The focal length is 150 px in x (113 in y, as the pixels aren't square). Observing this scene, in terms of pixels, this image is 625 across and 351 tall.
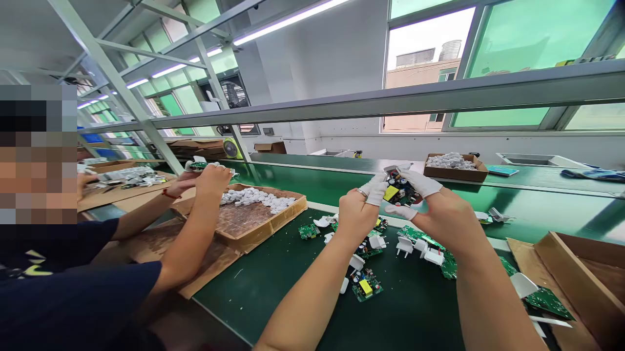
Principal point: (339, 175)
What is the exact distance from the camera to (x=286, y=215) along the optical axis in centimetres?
47.1

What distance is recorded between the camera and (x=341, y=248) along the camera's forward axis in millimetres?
186

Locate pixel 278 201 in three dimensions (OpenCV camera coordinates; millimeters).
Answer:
(-232, 131, 584)

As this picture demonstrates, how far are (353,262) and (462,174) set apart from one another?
0.759m

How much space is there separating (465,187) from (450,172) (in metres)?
0.125

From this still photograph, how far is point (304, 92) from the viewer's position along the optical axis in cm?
196.4

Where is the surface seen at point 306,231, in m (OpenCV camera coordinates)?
(-0.093, 0.207, 0.425)

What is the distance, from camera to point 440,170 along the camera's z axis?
80.3 cm

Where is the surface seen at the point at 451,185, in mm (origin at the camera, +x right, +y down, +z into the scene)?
(584, 71, 798)

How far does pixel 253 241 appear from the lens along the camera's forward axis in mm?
390

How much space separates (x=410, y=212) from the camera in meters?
0.180

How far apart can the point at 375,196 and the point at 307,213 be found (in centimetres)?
41.4

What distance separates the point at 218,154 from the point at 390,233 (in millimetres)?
1909

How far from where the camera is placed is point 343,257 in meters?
0.186

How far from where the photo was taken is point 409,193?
201mm

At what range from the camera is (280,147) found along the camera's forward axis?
289.0 centimetres
